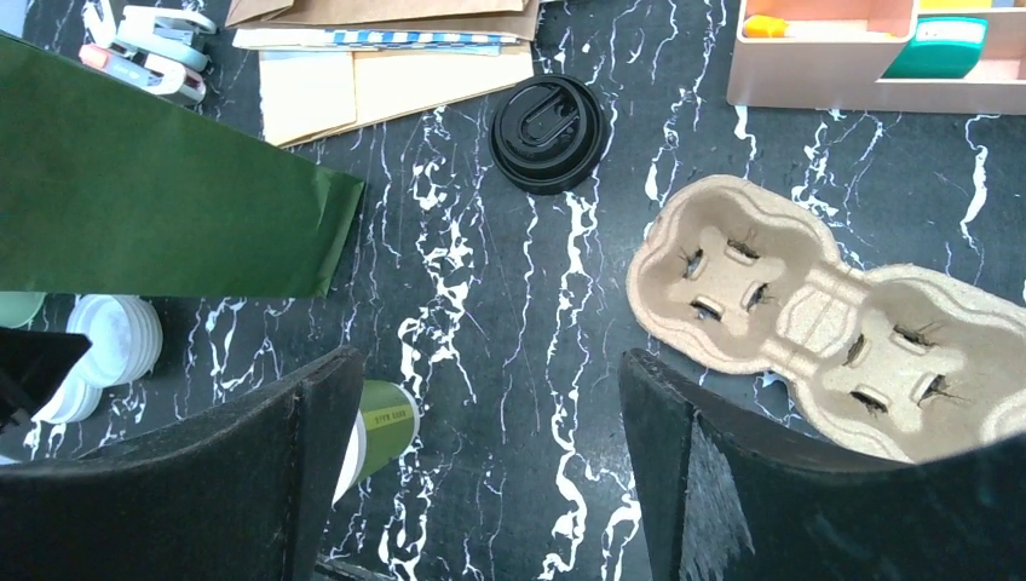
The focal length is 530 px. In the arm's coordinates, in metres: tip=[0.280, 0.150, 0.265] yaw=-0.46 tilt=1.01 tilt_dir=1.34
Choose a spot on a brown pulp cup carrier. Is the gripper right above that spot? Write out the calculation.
Brown pulp cup carrier: pixel (895, 345)
Spot straight below the gripper: (616, 351)
Error right in the image ≈ 0.171 m
Error up in the image ≈ 0.002 m
Image right, in the arm's axes = (cos(yaw), sin(yaw)) = (cos(-0.46), sin(-0.46)) = (0.896, -0.444)
Image up, in the arm's axes = (-sin(yaw), cos(yaw)) = (0.444, 0.896)
Move = error right × image right + error up × image up = 0.171 × (0.896, -0.444) + 0.002 × (0.444, 0.896) = (0.154, -0.074) m
Target = tip + move = (0.280, 0.150) + (0.154, -0.074) = (0.434, 0.076) m
Length of the move = √(0.154² + (-0.074)²) = 0.171 m
Lined up (within 0.02 m)? 0.171 ≥ 0.02, so no
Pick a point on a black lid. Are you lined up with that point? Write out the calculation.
Black lid: pixel (546, 139)
Spot straight below the gripper: (616, 351)
Error right in the image ≈ -0.041 m
Error up in the image ≈ 0.154 m
Image right, in the arm's axes = (cos(yaw), sin(yaw)) = (cos(-0.46), sin(-0.46)) = (0.896, -0.444)
Image up, in the arm's axes = (-sin(yaw), cos(yaw)) = (0.444, 0.896)
Move = error right × image right + error up × image up = -0.041 × (0.896, -0.444) + 0.154 × (0.444, 0.896) = (0.032, 0.156) m
Target = tip + move = (0.280, 0.150) + (0.032, 0.156) = (0.312, 0.306) m
Length of the move = √(0.032² + 0.156²) = 0.159 m
Lined up (within 0.02 m)? 0.159 ≥ 0.02, so no
